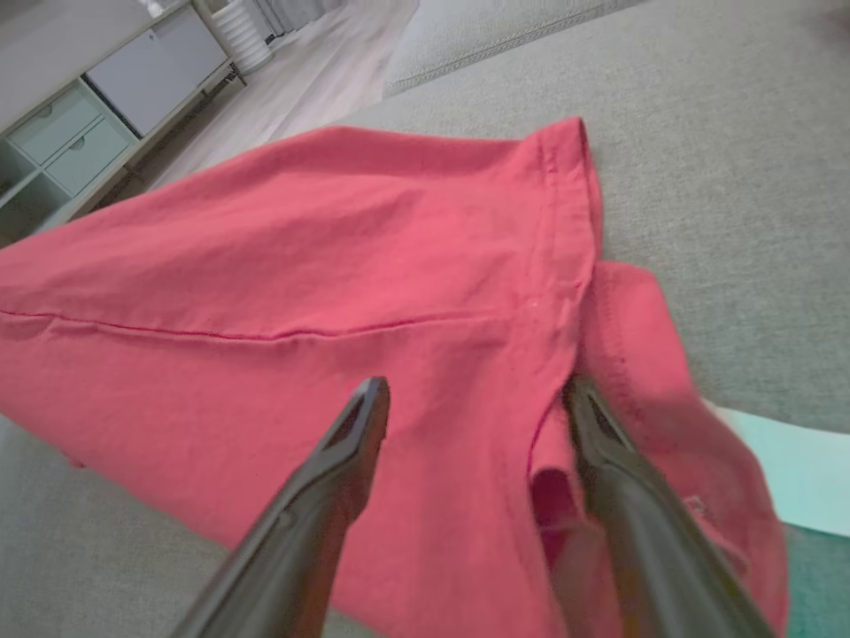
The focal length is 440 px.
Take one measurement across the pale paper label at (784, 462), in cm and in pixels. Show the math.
Physical size ≈ 2.3 cm
Endpoints: (774, 509), (794, 424)
Size in pixels = sqrt((794 - 774)^2 + (509 - 424)^2) = 87 px
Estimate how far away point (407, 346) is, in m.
0.145
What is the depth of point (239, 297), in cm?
17.4
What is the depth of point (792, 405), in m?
0.114
